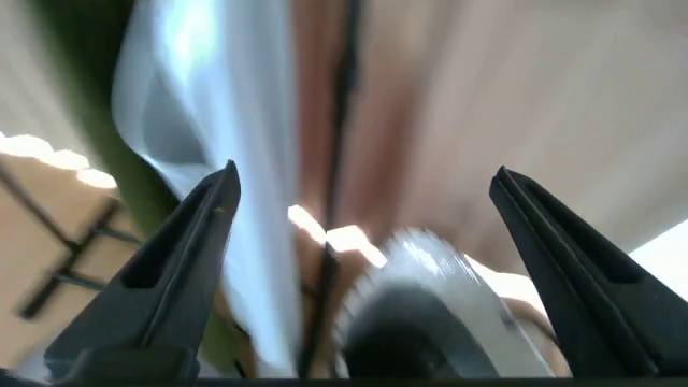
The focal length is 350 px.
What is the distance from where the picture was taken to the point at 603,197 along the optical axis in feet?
2.534

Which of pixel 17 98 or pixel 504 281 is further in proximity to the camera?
pixel 504 281

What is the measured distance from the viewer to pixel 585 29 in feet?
1.618

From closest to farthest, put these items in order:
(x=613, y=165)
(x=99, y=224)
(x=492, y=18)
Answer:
(x=492, y=18), (x=613, y=165), (x=99, y=224)

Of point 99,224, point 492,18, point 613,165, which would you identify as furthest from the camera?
point 99,224

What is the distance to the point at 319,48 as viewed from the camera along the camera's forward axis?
0.576 m

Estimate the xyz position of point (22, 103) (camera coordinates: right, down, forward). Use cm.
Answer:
(-71.0, -19.9, 77.3)

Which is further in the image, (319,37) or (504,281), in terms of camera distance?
(504,281)

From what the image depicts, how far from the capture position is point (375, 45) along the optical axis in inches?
21.94

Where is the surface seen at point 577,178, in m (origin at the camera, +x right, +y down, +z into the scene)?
(0.511, -0.030, 0.747)

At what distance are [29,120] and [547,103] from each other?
111.7 cm

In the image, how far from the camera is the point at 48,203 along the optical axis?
3.121ft

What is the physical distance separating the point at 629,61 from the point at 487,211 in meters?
0.451

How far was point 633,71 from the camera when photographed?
53.4 centimetres

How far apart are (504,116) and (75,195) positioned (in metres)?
1.105

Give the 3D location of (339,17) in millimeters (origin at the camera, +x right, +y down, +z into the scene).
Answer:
(-2, -268, 533)

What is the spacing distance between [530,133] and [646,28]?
0.228m

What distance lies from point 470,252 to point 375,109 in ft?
2.107

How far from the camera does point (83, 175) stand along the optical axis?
1005mm

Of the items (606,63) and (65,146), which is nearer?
(606,63)

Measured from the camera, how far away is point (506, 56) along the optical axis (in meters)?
0.542

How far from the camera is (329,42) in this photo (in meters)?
0.563

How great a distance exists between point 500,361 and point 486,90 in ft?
1.585
